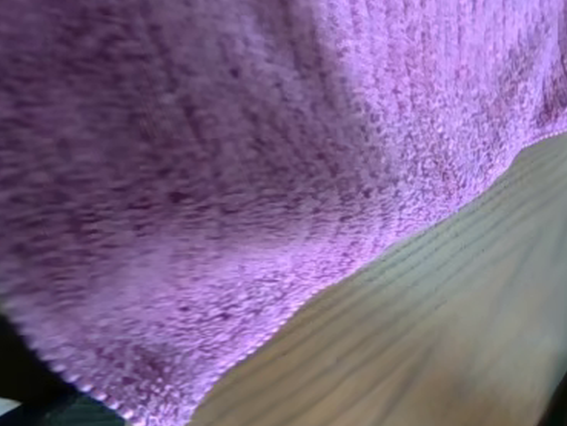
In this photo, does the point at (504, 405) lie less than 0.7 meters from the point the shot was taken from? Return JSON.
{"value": true}
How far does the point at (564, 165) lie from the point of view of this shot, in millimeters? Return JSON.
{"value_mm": 284}
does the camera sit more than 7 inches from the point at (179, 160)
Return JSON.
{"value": false}
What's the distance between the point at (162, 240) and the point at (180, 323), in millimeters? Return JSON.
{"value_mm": 24}
